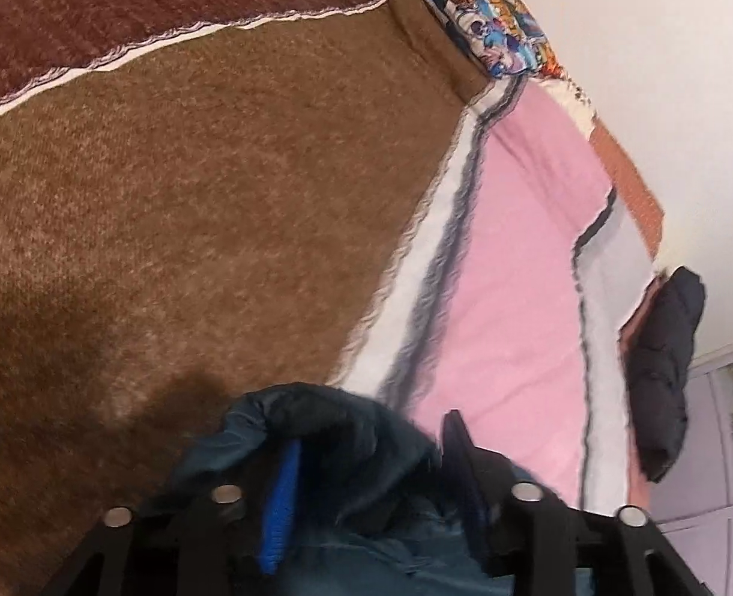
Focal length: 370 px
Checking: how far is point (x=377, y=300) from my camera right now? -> 27.2 cm
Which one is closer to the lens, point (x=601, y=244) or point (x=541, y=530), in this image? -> point (x=541, y=530)
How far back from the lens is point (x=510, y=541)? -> 6.1 cm
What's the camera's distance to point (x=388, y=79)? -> 45.3 cm
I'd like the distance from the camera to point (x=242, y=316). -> 19.7 cm
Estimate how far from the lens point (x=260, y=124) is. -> 26.1 cm
